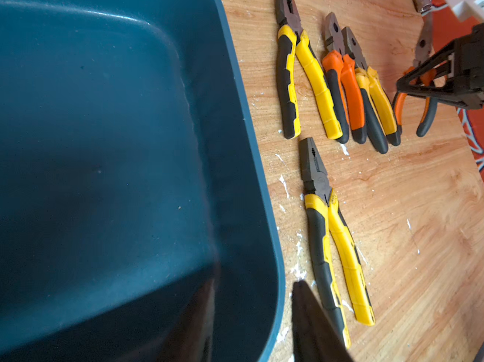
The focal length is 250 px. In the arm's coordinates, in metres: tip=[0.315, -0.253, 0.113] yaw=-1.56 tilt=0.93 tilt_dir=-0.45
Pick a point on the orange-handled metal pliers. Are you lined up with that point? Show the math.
Orange-handled metal pliers: at (349, 90)
Where the gripper would land if lowered straight down: (178, 271)
Error right in the image ≈ 0.194 m
Error up in the image ≈ 0.186 m
Image right, in the arm's axes = (cos(yaw), sin(yaw)) = (cos(-1.56), sin(-1.56)) = (0.011, -1.000)
Image up, in the arm's axes = (-sin(yaw), cos(yaw)) = (1.000, 0.011)
Move = error right · image right + error up · image up = 0.194 · (0.011, -1.000) + 0.186 · (1.000, 0.011) = (0.188, -0.192) m
Goal = tip + move = (0.315, -0.253) + (0.188, -0.192) = (0.503, -0.445) m
Length of the move = √(0.188² + (-0.192)²) = 0.269 m
Lined up (within 0.02 m)? 0.269 ≥ 0.02, so no
